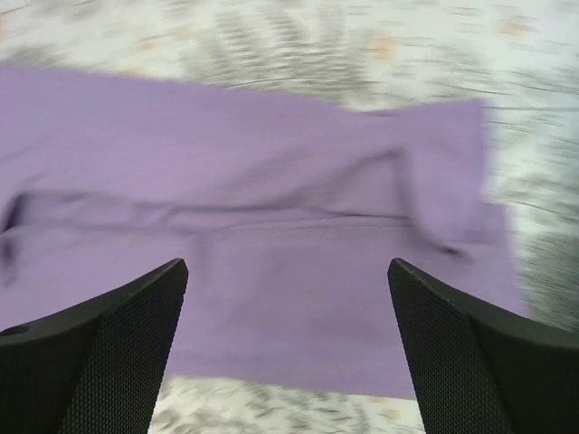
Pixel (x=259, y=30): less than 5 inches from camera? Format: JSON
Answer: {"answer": false}
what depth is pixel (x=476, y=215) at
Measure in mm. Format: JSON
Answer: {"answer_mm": 237}
